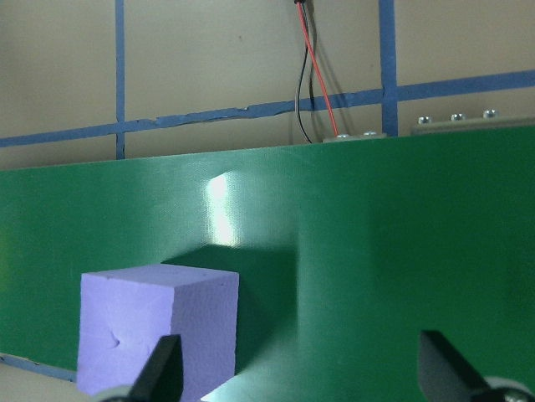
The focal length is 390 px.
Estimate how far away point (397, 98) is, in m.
0.252
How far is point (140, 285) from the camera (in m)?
0.184
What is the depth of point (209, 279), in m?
0.200
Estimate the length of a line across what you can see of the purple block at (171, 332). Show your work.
Physical size ≈ 8.2 cm
Endpoints: (81, 328), (235, 336)
Size in pixels = sqrt((235 - 81)^2 + (336 - 328)^2) = 154 px
